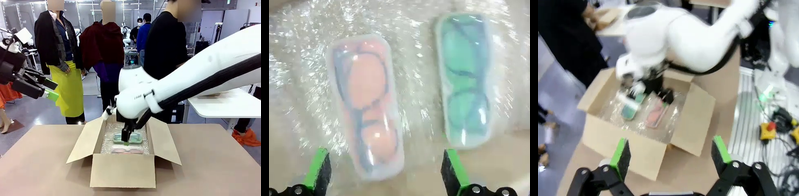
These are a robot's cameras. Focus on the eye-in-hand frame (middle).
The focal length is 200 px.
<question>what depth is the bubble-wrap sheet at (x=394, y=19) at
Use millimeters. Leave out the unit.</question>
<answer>195</answer>
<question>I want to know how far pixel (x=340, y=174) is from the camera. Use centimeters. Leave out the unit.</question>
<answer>24.8</answer>
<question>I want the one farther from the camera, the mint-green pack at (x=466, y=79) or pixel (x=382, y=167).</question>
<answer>pixel (x=382, y=167)</answer>
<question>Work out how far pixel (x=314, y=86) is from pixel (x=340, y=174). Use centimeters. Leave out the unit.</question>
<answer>12.4</answer>
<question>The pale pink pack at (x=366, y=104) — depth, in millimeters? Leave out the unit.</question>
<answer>221</answer>
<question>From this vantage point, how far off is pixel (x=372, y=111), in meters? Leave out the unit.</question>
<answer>0.226</answer>
